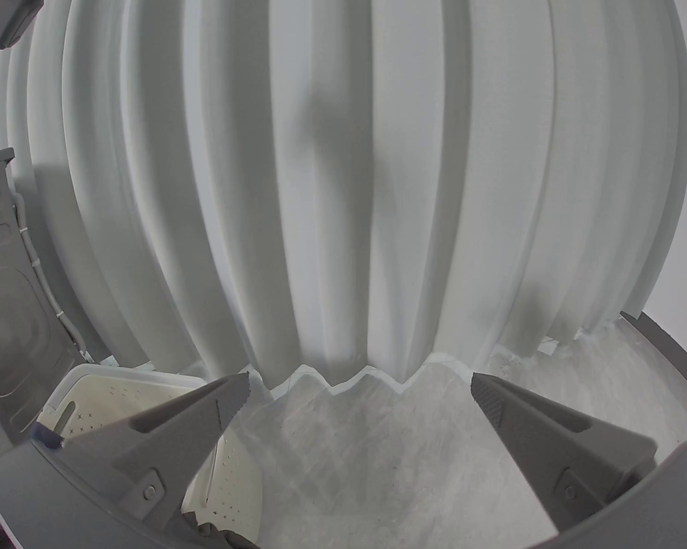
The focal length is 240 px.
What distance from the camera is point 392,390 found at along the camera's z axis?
27.27 inches

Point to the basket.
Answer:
(113, 390)

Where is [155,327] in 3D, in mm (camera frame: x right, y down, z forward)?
(-577, 170, 621)

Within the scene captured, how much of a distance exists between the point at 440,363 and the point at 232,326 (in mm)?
673

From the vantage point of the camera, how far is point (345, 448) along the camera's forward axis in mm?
546

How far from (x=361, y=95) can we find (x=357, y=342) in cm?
59.7

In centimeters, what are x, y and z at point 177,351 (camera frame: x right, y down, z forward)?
(-55.5, 26.4, 69.8)

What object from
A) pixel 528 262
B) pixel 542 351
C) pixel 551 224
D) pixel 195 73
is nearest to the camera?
pixel 195 73

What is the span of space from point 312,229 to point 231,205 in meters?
0.164

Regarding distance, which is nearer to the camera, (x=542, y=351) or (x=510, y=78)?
(x=510, y=78)

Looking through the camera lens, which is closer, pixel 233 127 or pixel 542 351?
pixel 233 127

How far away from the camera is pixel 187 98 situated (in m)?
0.362

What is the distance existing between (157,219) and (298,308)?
1.305ft

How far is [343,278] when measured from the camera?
532 millimetres

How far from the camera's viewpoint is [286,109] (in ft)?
1.248

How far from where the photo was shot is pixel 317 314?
577 millimetres

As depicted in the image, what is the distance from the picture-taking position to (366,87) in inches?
14.64

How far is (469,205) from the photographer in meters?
0.505
